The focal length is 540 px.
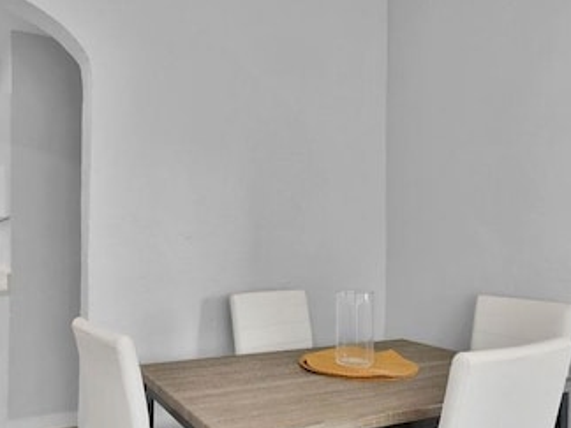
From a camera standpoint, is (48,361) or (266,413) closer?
(266,413)

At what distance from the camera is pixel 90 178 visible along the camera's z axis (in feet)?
6.73

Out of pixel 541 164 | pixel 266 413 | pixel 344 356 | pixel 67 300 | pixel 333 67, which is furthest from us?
pixel 67 300

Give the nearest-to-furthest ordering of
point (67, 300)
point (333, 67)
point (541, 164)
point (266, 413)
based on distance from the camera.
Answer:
point (266, 413), point (541, 164), point (333, 67), point (67, 300)

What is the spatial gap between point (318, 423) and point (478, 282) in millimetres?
1436

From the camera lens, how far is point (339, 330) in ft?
6.43

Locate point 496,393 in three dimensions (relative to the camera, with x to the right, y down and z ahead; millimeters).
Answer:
(448, 392, 1220)

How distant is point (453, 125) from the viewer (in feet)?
8.70

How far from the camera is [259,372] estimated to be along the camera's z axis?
1818 millimetres

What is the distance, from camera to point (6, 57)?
11.8ft

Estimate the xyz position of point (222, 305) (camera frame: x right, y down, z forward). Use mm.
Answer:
(-284, 408, 2366)

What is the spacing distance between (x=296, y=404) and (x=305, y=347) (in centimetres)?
90

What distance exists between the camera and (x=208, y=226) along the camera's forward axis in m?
2.35

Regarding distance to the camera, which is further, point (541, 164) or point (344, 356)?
point (541, 164)

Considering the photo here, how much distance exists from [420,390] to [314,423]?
0.49 metres

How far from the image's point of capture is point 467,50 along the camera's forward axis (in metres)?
2.61

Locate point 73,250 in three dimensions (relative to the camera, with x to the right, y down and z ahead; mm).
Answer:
(-1368, 239, 3341)

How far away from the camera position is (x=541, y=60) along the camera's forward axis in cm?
233

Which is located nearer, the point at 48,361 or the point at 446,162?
the point at 446,162

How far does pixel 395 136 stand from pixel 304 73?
60 centimetres

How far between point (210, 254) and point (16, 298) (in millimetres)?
1576

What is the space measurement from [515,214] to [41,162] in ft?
8.69

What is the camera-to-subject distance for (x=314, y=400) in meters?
1.51
